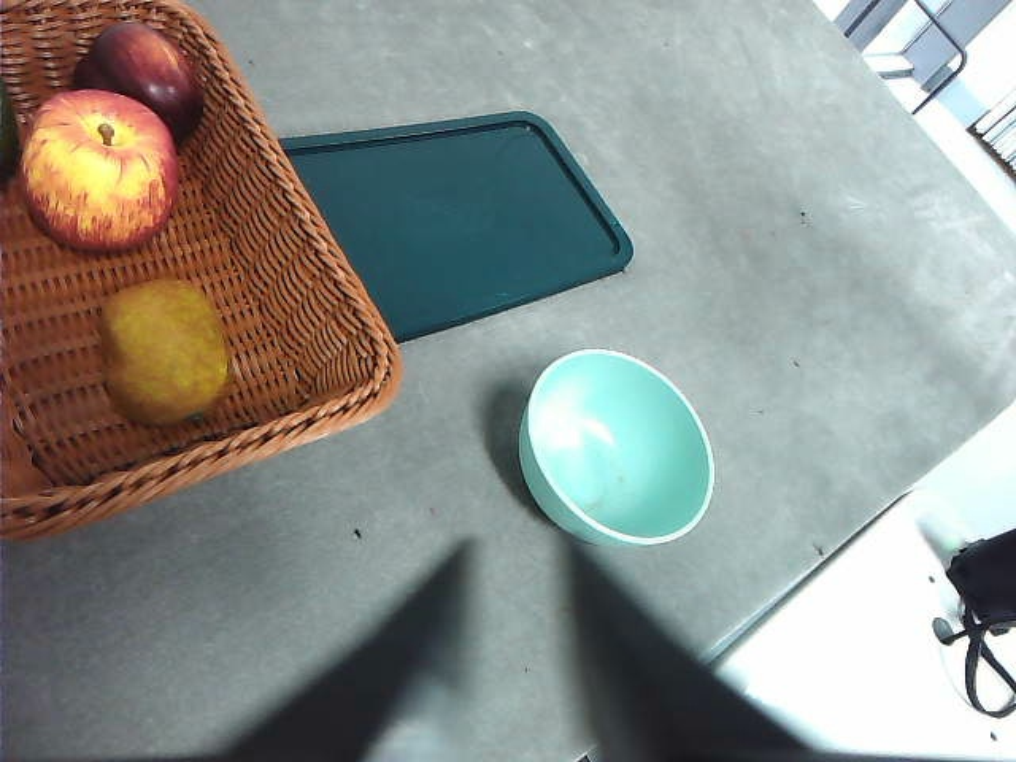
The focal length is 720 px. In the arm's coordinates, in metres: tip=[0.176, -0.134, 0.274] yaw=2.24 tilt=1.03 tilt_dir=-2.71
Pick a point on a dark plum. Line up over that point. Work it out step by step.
Dark plum: pixel (143, 70)
Spot straight below the gripper: below the picture
Gap right in the picture ≈ -0.151 m
Gap up in the picture ≈ 0.306 m
Picture right, in the arm's axes = (cos(yaw), sin(yaw)) = (cos(2.24), sin(2.24)) = (-0.620, 0.784)
Picture up, in the arm's axes = (-sin(yaw), cos(yaw)) = (-0.784, -0.620)
Move = gap right × picture right + gap up × picture up = -0.151 × (-0.620, 0.784) + 0.306 × (-0.784, -0.620) = (-0.146, -0.308) m
Target = tip + move = (0.176, -0.134) + (-0.146, -0.308) = (0.030, -0.442) m
Length of the move = √((-0.146)² + (-0.308)²) = 0.341 m
Lined up before the move (within 0.02 m)? 0.341 ≥ 0.02, so no
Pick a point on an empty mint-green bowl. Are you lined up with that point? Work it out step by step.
Empty mint-green bowl: pixel (618, 448)
Spot straight below the gripper: below the picture
Gap right in the picture ≈ 0.159 m
Gap up in the picture ≈ 0.190 m
Picture right, in the arm's axes = (cos(yaw), sin(yaw)) = (cos(2.24), sin(2.24)) = (-0.620, 0.784)
Picture up, in the arm's axes = (-sin(yaw), cos(yaw)) = (-0.784, -0.620)
Move = gap right × picture right + gap up × picture up = 0.159 × (-0.620, 0.784) + 0.190 × (-0.784, -0.620) = (-0.248, 0.007) m
Target = tip + move = (0.176, -0.134) + (-0.248, 0.007) = (-0.072, -0.127) m
Length of the move = √((-0.248)² + 0.007²) = 0.248 m
Lined up (within 0.02 m)? 0.248 ≥ 0.02, so no
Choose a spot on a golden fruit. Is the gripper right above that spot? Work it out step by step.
Golden fruit: pixel (162, 350)
Spot straight below the gripper: below the picture
Gap right in the picture ≈ -0.102 m
Gap up in the picture ≈ 0.153 m
Picture right, in the arm's axes = (cos(yaw), sin(yaw)) = (cos(2.24), sin(2.24)) = (-0.620, 0.784)
Picture up, in the arm's axes = (-sin(yaw), cos(yaw)) = (-0.784, -0.620)
Move = gap right × picture right + gap up × picture up = -0.102 × (-0.620, 0.784) + 0.153 × (-0.784, -0.620) = (-0.057, -0.175) m
Target = tip + move = (0.176, -0.134) + (-0.057, -0.175) = (0.119, -0.309) m
Length of the move = √((-0.057)² + (-0.175)²) = 0.184 m
Lined up (within 0.02 m)? 0.184 ≥ 0.02, so no
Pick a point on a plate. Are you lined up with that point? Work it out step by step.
Plate: pixel (453, 213)
Spot straight below the gripper: below the picture
Gap right in the picture ≈ 0.036 m
Gap up in the picture ≈ 0.352 m
Picture right, in the arm's axes = (cos(yaw), sin(yaw)) = (cos(2.24), sin(2.24)) = (-0.620, 0.784)
Picture up, in the arm's axes = (-sin(yaw), cos(yaw)) = (-0.784, -0.620)
Move = gap right × picture right + gap up × picture up = 0.036 × (-0.620, 0.784) + 0.352 × (-0.784, -0.620) = (-0.298, -0.190) m
Target = tip + move = (0.176, -0.134) + (-0.298, -0.190) = (-0.122, -0.324) m
Length of the move = √((-0.298)² + (-0.190)²) = 0.353 m
Lined up (within 0.02 m)? 0.353 ≥ 0.02, so no
